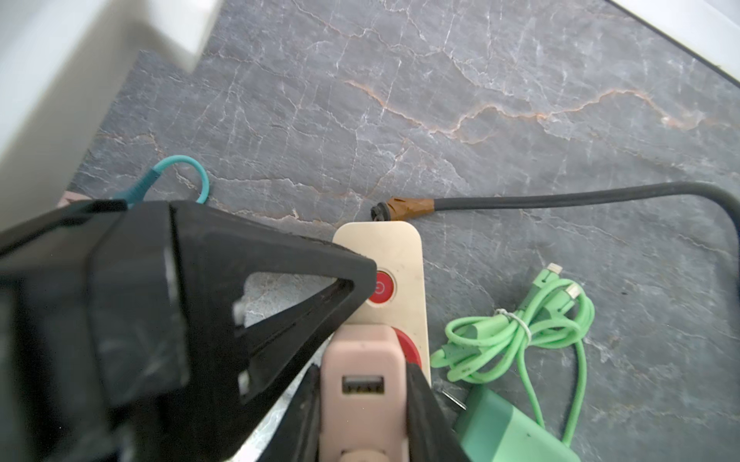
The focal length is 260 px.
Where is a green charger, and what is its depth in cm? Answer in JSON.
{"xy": [499, 435], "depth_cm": 12.0}
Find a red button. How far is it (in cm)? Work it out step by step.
Location: (384, 283)
Opposite edges: (378, 303), (387, 274)
Span in pixels = √((387 − 378)² + (303 − 274)²) = 30 px
Physical span ≈ 1.4 cm
Depth = focal length × physical span / span in pixels = 260 × 1.4 / 30 = 12.1 cm
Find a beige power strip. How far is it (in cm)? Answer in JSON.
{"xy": [389, 241], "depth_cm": 13.1}
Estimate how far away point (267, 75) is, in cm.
17.4
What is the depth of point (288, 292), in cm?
15.3
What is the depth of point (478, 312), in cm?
15.7
